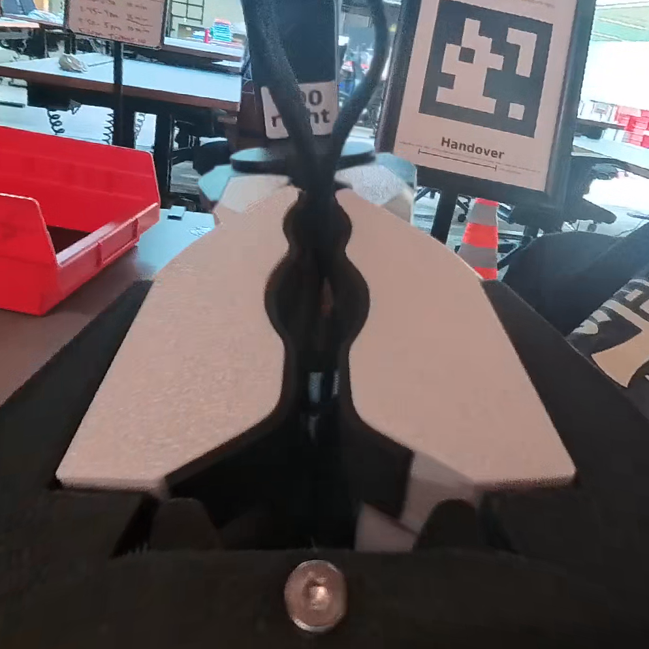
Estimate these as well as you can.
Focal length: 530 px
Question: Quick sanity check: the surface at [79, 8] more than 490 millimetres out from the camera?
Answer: Yes

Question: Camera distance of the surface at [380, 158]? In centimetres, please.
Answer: 24.1 centimetres

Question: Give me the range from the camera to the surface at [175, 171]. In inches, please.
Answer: 134.3 inches

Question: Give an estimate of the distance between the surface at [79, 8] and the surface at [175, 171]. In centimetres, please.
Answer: 222.9 centimetres

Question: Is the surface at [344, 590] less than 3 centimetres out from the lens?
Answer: No

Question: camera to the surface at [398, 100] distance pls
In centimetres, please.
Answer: 61.1 centimetres

